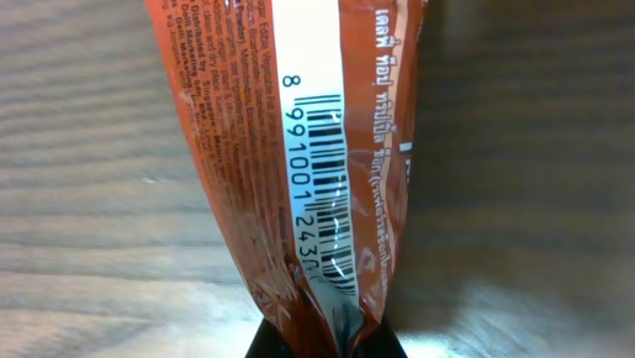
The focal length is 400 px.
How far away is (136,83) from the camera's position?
3.74 inches

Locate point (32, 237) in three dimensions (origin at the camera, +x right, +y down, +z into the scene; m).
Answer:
(-0.081, 0.017, 0.112)

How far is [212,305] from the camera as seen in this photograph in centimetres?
10.5

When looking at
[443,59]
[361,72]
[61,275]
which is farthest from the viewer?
[61,275]

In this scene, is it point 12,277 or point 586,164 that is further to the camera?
point 12,277

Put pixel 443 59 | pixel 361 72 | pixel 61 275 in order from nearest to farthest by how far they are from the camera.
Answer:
pixel 361 72 < pixel 443 59 < pixel 61 275

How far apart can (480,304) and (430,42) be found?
5.8 cm

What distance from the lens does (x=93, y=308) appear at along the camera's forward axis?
11.3 centimetres

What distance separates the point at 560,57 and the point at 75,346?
0.15 meters

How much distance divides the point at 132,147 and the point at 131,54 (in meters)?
0.02

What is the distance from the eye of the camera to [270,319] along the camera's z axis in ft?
0.23

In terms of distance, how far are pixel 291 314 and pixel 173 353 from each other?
0.199 ft

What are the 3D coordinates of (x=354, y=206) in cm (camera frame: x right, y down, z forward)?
(0.6, 0.5, 6.6)

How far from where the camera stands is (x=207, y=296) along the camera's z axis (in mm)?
104

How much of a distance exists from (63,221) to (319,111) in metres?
0.09

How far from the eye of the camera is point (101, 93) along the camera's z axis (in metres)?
0.10

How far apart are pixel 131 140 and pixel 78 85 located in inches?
0.73

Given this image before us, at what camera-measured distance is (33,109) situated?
0.10 meters

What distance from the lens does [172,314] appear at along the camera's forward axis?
0.11m

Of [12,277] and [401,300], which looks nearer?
[401,300]

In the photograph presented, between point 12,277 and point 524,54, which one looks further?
point 12,277

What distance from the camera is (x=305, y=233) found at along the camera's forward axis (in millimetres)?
66

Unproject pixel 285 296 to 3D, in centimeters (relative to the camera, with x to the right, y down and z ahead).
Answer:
(-0.6, 2.1, 6.9)
